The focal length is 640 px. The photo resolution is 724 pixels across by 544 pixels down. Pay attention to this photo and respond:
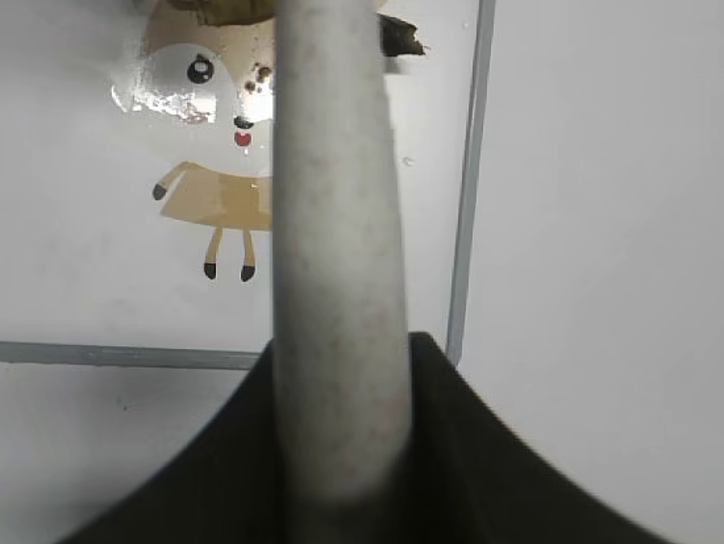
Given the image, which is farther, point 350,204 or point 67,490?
point 67,490

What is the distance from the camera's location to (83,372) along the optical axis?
0.28 meters

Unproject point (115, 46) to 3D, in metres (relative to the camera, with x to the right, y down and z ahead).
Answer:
(-0.102, -0.093, 0.265)

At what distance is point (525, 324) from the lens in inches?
12.49

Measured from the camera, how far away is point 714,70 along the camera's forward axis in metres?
0.33

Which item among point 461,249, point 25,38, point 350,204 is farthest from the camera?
point 461,249

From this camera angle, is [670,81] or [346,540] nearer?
[346,540]

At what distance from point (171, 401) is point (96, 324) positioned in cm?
4.6

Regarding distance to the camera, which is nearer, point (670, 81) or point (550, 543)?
point (550, 543)

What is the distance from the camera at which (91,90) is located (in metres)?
0.26

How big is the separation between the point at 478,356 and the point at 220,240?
13.4cm

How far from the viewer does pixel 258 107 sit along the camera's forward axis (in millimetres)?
278

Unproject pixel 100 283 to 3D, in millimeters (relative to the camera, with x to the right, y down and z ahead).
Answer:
(-109, 5, 271)

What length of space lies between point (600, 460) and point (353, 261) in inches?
11.39

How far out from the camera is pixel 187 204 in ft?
0.90

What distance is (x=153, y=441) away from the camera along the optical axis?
28.6 centimetres

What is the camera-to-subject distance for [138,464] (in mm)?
285

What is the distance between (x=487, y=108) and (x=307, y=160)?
0.23 metres

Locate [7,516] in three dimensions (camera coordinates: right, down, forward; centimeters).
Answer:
(-14.9, 10.3, 27.6)

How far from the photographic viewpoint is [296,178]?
0.09 m

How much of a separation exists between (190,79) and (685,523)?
33.0 centimetres

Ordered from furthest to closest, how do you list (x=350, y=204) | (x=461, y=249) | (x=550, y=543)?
(x=461, y=249), (x=350, y=204), (x=550, y=543)

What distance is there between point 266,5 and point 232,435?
0.736 ft
